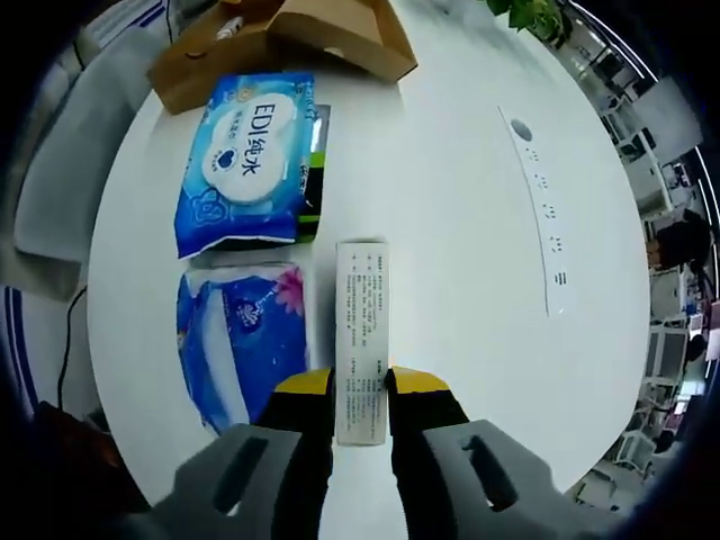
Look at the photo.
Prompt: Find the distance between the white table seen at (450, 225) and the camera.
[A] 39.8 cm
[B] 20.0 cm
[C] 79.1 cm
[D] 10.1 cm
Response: B

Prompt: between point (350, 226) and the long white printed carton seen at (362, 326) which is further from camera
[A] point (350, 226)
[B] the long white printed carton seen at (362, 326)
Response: A

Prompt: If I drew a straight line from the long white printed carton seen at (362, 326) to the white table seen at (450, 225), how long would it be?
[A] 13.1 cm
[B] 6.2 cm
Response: A

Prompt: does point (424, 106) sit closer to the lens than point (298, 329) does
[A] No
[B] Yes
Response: A

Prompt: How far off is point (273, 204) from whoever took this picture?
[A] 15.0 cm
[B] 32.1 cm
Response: A

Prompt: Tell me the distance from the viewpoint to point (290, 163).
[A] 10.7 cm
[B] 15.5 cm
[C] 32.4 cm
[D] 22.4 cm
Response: B

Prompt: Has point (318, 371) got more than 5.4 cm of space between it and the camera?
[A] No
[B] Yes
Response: B

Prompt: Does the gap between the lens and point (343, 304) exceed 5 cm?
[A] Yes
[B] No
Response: A

